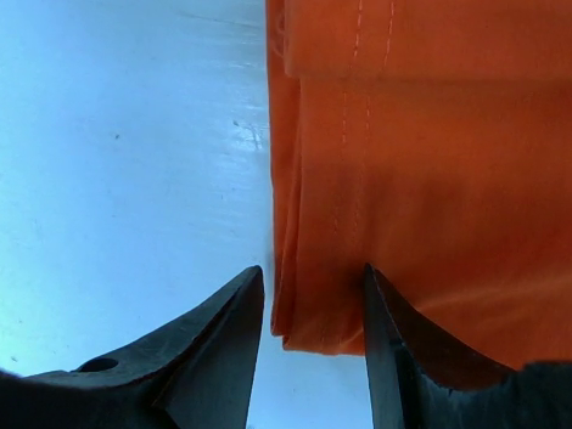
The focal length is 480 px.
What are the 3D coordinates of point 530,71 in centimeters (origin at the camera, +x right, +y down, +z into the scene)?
(5.8, -3.4, 10.8)

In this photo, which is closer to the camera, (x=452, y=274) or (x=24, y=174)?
(x=452, y=274)

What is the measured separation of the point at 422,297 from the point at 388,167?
0.137ft

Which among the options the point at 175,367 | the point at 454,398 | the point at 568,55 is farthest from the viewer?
the point at 568,55

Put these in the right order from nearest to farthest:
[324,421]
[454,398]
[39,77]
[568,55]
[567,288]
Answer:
[454,398] → [568,55] → [567,288] → [39,77] → [324,421]

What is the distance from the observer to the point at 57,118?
0.165m

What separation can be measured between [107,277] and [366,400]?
0.352ft

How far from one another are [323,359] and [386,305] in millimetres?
69

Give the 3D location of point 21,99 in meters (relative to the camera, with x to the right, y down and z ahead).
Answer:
(-0.088, -0.038, 0.167)

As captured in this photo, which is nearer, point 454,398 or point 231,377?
point 454,398

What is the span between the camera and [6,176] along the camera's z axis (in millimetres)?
183

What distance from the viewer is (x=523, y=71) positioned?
109 mm

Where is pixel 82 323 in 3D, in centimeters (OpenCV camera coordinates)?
(-8.3, 4.5, 20.2)

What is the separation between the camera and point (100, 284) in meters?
0.190

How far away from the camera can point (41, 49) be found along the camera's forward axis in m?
0.156

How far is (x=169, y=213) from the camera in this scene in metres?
0.165

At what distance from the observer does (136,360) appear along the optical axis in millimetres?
81

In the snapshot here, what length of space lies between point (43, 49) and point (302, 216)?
97mm

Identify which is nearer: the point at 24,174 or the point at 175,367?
the point at 175,367

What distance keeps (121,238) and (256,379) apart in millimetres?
73

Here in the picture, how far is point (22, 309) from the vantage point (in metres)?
0.211

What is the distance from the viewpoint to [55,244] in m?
0.189

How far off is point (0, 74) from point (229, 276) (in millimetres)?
100
